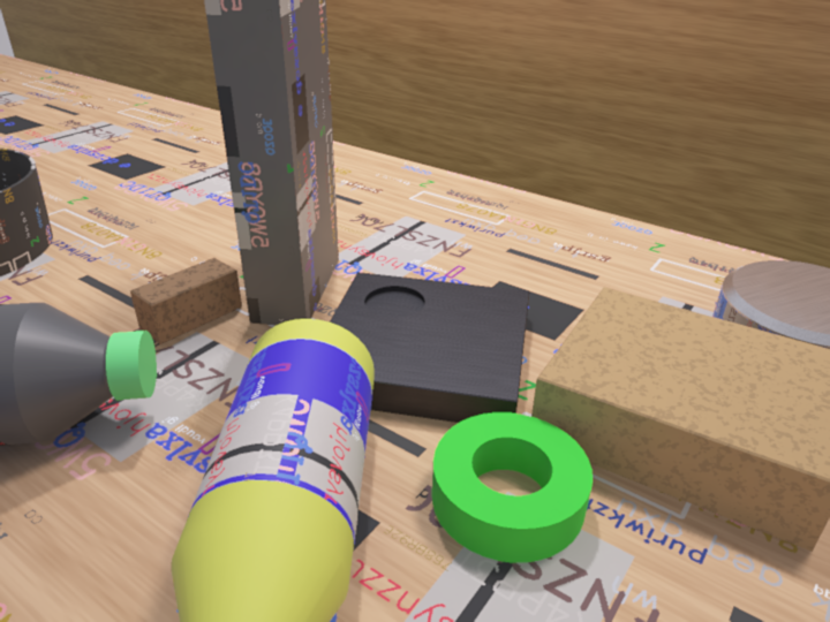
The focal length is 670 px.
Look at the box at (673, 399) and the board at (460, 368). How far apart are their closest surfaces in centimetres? 0.8 cm
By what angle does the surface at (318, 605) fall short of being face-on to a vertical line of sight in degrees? 75°
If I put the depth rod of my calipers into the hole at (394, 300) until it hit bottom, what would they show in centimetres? 0.4 cm
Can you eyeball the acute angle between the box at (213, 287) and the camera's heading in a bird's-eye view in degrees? 42°
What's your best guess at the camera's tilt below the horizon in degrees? 32°
